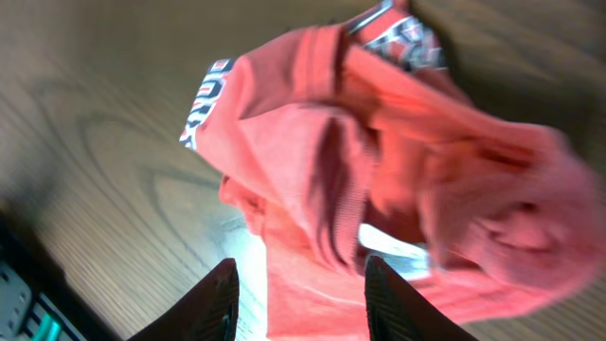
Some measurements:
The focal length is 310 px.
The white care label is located 8.9 cm from the end effector's fingertips.
